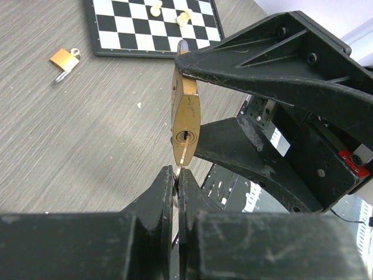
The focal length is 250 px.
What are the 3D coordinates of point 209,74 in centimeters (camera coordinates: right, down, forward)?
(1.3, -3.8, 14.7)

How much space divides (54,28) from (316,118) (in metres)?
0.464

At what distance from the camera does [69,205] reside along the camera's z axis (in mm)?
385

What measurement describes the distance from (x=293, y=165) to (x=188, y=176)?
4.33 inches

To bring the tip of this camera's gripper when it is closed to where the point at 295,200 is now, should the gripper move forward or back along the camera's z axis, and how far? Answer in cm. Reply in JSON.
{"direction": "forward", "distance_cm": 3.5}

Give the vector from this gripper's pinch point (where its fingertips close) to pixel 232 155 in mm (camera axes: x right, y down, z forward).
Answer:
(44, -7, 51)

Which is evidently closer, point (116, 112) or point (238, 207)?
point (116, 112)

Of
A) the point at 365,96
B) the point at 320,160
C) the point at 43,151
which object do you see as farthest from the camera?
the point at 43,151

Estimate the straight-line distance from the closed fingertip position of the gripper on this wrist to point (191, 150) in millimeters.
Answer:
32

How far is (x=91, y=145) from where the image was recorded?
42.4 centimetres

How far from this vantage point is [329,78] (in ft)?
0.470

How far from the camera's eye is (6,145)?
0.365m

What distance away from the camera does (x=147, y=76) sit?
509mm

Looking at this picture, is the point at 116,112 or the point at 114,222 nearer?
the point at 114,222

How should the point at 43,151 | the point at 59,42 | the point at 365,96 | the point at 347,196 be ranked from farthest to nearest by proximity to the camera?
the point at 347,196 > the point at 59,42 > the point at 43,151 > the point at 365,96

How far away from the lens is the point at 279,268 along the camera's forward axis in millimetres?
30

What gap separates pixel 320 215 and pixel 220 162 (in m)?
0.166

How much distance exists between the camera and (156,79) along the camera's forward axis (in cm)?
51.7

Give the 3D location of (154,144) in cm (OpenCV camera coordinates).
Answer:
(-6.1, 0.8, 47.8)

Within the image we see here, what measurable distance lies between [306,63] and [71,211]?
0.376 metres

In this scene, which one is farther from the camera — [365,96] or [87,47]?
[87,47]

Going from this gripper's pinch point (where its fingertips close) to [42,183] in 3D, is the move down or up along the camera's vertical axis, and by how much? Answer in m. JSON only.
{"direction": "down", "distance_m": 0.048}

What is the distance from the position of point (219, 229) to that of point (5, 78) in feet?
1.536

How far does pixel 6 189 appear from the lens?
35.2cm

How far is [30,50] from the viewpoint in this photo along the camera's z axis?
41.6 centimetres

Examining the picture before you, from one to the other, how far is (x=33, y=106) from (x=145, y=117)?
0.619 feet

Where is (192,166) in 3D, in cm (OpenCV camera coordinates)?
(1.1, 5.3, 50.4)
